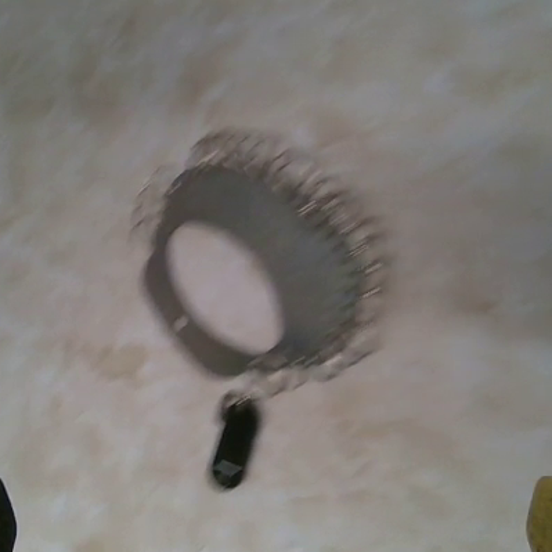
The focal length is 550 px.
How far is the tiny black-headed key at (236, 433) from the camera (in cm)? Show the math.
Real size: about 4.9 cm
Edge pixels: (222, 488), (246, 399)
Apparent size = sqrt((246 - 222)^2 + (488 - 399)^2) = 92 px
Depth = focal length * real size / apparent size = 550 * 4.9 / 92 = 29.3 cm
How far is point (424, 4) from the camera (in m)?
0.34
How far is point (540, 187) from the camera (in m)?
0.28
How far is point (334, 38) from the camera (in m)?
0.36
